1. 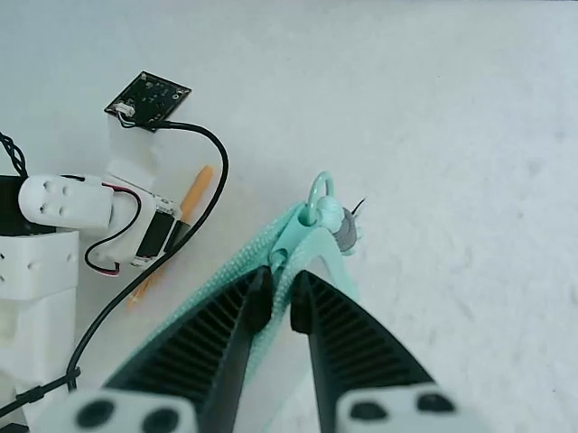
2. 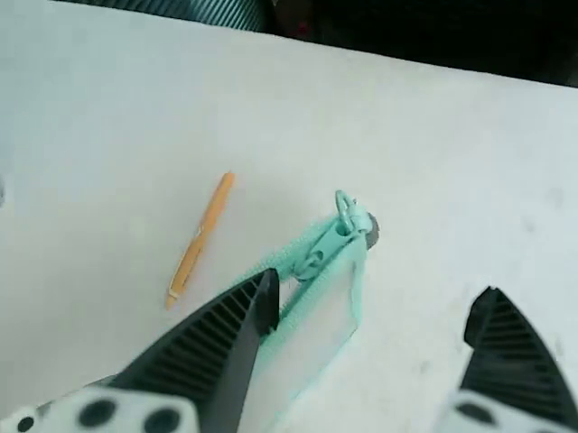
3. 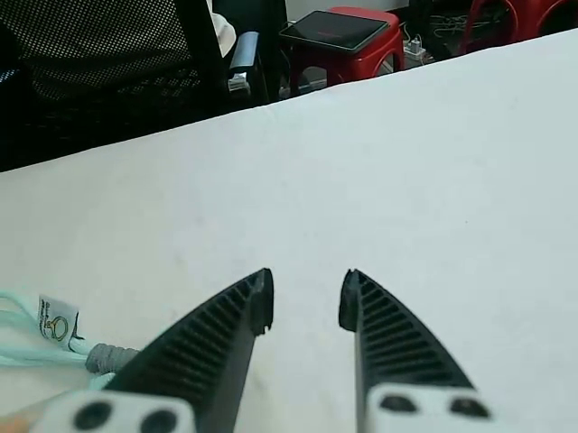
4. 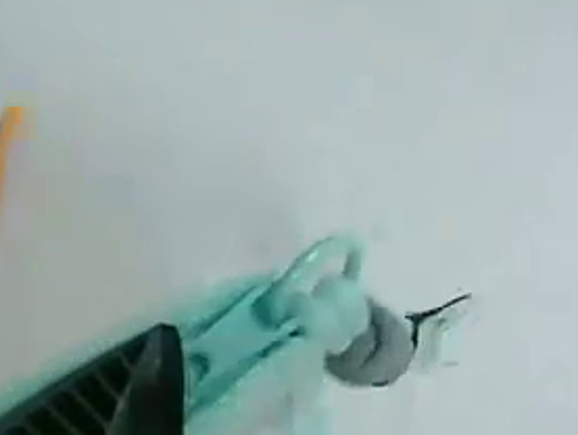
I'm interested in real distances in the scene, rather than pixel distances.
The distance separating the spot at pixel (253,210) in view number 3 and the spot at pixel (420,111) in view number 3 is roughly 6.4 inches.
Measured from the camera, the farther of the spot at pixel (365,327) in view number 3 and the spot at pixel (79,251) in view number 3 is the spot at pixel (79,251) in view number 3.
